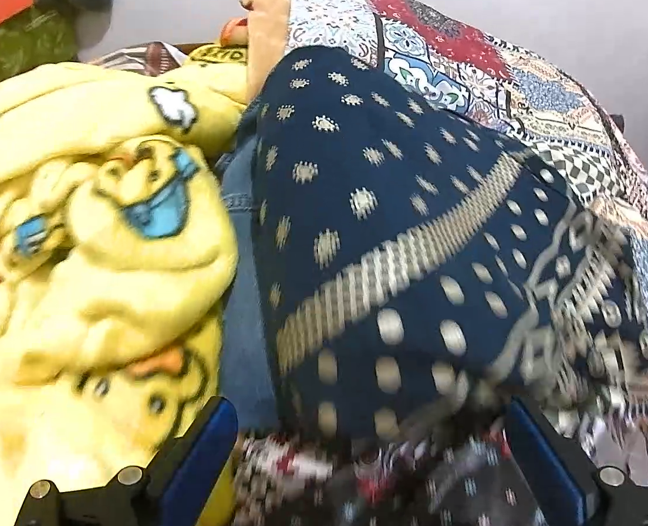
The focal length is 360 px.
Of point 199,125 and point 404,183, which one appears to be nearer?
point 404,183

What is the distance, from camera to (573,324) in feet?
0.478

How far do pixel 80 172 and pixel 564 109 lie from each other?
1.861ft

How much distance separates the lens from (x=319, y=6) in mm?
325

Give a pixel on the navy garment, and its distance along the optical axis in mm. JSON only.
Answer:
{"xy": [400, 231], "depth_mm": 126}

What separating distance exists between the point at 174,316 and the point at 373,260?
3.93 inches

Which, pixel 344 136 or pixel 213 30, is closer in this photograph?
pixel 344 136

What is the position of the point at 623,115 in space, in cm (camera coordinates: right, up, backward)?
(135.2, 76.2, -114.5)

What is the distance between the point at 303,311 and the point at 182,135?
0.155 metres

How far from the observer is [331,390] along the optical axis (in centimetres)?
11.5

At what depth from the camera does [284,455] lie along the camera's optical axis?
0.183 meters

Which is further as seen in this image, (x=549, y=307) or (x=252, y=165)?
(x=252, y=165)

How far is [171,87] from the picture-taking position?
219 mm

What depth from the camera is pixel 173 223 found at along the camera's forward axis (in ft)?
0.549

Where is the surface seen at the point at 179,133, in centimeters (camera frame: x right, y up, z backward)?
(-9.3, 8.3, -20.5)

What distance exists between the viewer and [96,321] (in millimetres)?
143

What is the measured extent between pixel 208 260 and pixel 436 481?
0.163 metres

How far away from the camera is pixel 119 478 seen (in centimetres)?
6.5
